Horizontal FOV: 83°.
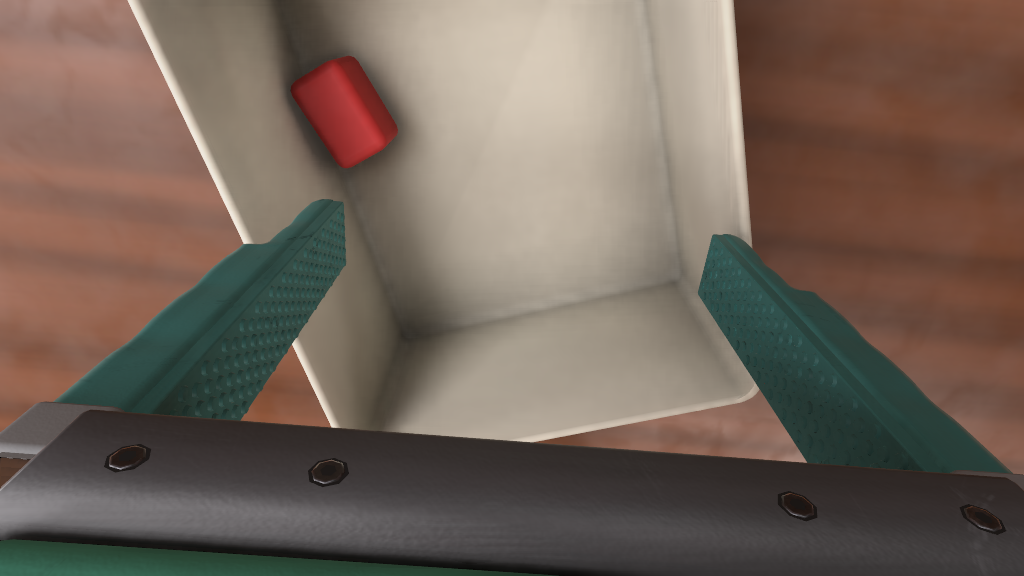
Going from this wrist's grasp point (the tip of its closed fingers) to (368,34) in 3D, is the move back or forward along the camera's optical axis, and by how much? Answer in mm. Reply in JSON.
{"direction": "forward", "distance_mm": 79}

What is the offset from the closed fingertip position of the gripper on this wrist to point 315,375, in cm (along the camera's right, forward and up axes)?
(-8.5, 2.8, -5.0)

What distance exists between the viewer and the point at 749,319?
16.8 centimetres

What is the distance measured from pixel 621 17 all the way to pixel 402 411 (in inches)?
8.73

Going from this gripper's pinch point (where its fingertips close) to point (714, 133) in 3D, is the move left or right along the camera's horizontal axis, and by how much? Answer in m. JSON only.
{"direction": "right", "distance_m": 0.069}

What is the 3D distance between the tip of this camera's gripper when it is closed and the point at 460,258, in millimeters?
135

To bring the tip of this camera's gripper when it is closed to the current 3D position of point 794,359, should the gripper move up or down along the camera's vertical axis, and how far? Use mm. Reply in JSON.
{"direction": "down", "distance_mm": 32}

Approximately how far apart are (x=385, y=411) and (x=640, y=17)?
0.232 m

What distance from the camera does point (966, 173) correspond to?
31.9 cm

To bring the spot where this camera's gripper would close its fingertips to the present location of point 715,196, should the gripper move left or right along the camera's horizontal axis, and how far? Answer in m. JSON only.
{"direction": "right", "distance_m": 0.076}

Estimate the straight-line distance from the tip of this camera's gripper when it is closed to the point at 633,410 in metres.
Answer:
0.090

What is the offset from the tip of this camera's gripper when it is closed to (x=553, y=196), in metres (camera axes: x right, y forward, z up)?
(0.018, 0.114, 0.037)

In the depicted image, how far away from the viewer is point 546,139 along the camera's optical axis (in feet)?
1.011

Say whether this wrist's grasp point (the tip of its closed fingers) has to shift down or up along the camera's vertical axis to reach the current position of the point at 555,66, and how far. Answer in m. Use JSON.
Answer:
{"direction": "up", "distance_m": 0.098}

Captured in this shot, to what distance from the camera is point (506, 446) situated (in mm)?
78

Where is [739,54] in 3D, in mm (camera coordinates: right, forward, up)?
(115, 293, 118)

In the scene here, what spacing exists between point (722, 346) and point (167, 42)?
248 mm

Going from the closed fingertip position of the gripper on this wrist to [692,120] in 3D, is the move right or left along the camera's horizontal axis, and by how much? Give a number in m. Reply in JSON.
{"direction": "right", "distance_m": 0.069}

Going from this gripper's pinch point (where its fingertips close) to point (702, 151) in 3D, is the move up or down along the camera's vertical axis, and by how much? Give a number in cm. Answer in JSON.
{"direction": "up", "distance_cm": 4.1}

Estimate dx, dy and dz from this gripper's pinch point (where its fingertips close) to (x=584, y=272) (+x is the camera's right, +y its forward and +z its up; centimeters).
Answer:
(3.7, 13.4, -0.5)
